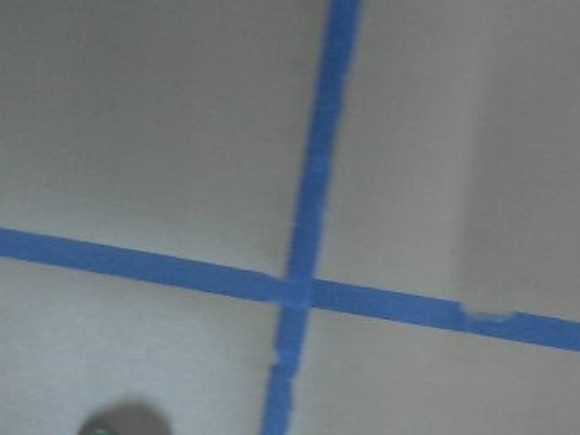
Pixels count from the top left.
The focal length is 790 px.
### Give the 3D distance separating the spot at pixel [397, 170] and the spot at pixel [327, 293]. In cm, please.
4.6

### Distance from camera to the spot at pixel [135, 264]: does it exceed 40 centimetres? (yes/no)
No.

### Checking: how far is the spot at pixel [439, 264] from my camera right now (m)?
0.248

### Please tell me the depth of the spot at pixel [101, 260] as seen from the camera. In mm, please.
264

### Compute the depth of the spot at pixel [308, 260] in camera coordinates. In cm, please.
25.4

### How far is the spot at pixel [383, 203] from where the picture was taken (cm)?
24.7

